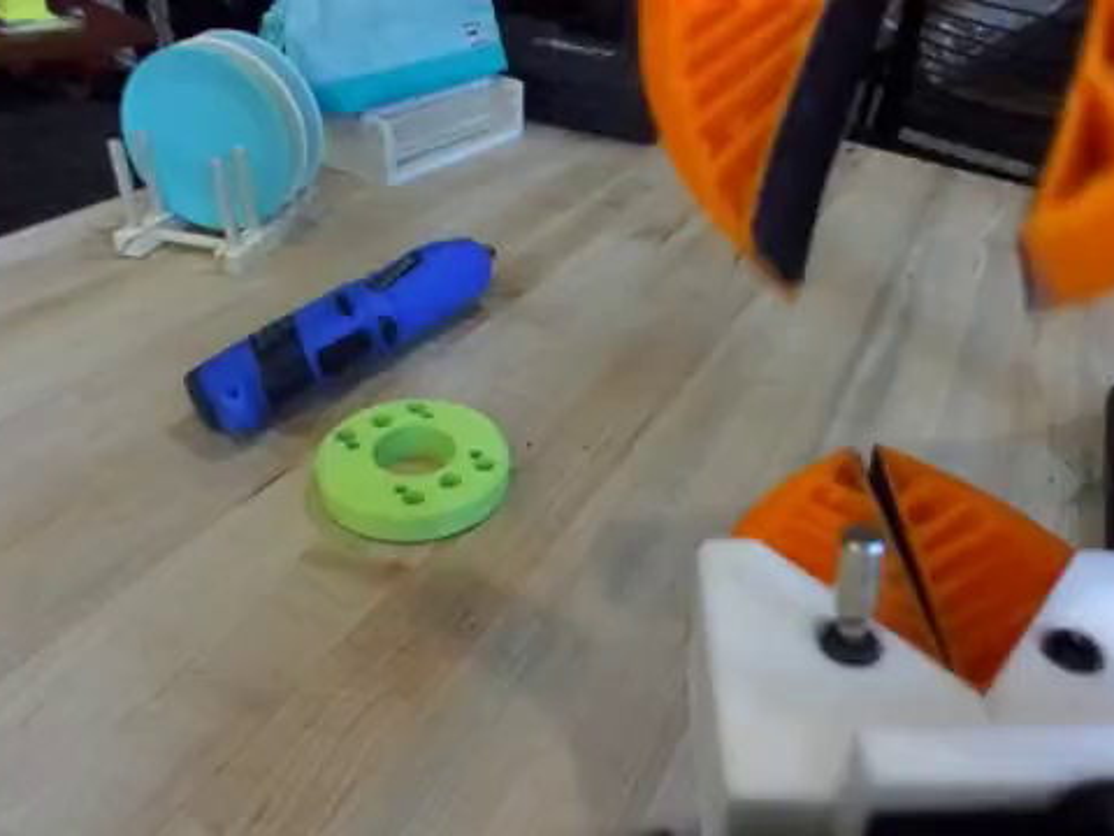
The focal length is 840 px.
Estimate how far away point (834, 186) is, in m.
0.813
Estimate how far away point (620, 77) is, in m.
0.824
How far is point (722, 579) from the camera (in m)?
0.154
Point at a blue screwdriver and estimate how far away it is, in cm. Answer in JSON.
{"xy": [340, 337], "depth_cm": 44.9}
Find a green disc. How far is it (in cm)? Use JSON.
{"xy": [409, 465], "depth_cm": 41.4}
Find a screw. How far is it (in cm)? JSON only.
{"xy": [857, 581], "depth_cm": 14.0}
